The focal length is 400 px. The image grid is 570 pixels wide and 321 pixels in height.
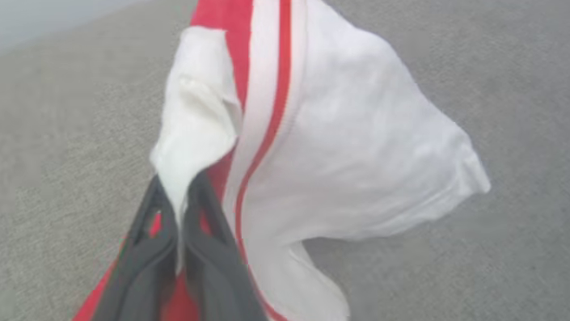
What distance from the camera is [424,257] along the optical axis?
0.240 m

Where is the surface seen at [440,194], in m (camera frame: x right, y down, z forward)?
(0.059, 0.013, 0.171)

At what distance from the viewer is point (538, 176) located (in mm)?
288

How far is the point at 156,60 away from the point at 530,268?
11.02 inches

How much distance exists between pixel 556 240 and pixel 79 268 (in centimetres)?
27.3

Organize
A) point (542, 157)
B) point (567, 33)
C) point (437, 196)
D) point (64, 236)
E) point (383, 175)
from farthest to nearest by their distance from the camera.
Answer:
point (567, 33) > point (542, 157) > point (64, 236) > point (437, 196) > point (383, 175)

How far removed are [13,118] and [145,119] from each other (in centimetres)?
9.8

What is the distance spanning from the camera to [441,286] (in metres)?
0.233

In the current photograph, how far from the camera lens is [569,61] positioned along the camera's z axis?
369 mm

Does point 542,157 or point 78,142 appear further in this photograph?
point 542,157

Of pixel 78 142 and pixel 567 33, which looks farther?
pixel 567 33

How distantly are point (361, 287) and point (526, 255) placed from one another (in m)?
0.101

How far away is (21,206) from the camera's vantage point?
0.696 feet

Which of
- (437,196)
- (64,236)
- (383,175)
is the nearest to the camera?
(383,175)

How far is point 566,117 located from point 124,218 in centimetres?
31.5

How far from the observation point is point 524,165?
291 millimetres

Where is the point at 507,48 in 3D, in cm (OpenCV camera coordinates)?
(17.8, -9.2, 36.5)

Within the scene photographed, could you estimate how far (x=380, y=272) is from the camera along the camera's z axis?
0.230 meters

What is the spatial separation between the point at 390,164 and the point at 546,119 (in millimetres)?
228

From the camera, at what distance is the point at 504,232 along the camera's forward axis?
0.259 m

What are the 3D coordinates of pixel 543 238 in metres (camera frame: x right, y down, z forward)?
(0.147, 0.045, 0.263)

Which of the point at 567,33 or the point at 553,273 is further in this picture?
the point at 567,33

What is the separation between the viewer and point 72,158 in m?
0.238
